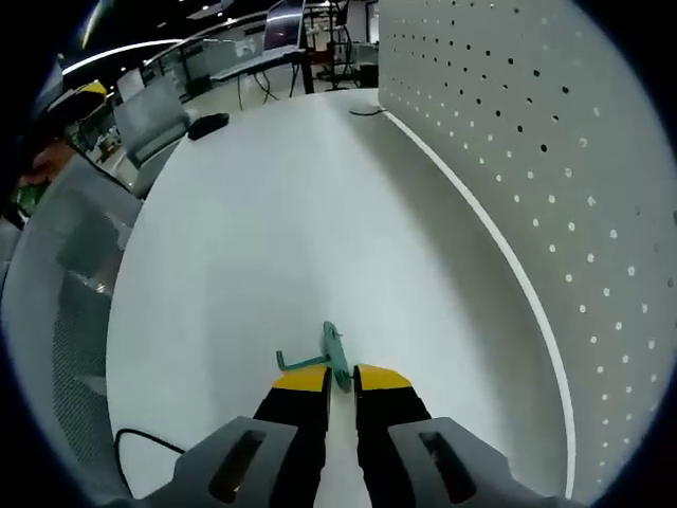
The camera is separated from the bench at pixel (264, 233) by 19 centimetres.
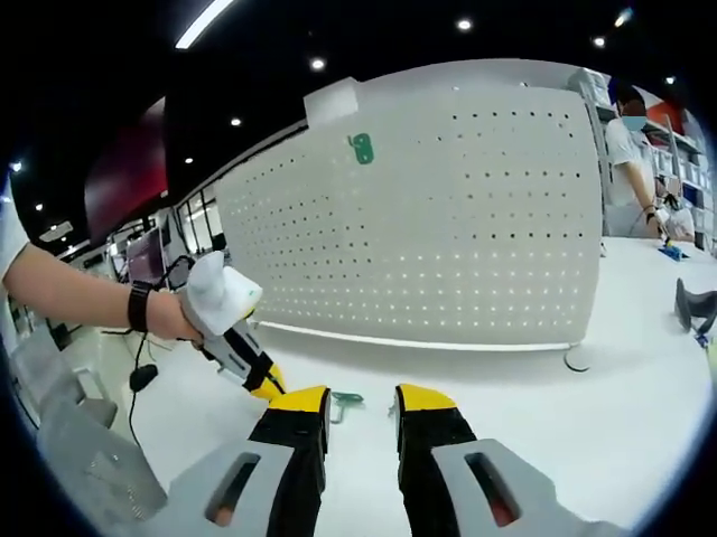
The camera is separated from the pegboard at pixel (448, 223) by 28 centimetres.
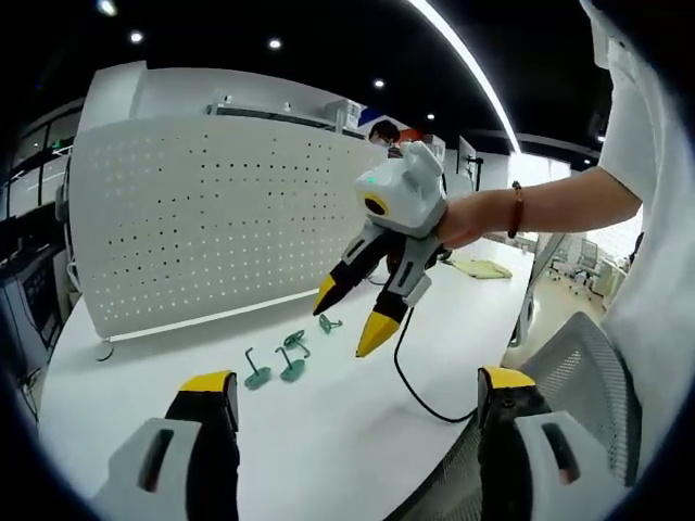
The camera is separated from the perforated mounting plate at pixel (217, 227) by 34 centimetres.
